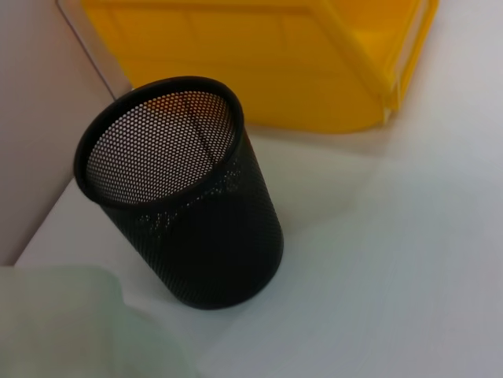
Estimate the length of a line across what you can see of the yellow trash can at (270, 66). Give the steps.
Actual span ≈ 20.7 cm
Edge pixels: (121, 66), (415, 66)
Span in the image = 415 − 121 = 294 px
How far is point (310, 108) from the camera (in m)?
0.314
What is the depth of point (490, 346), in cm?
22.5
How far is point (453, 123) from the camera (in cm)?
31.3
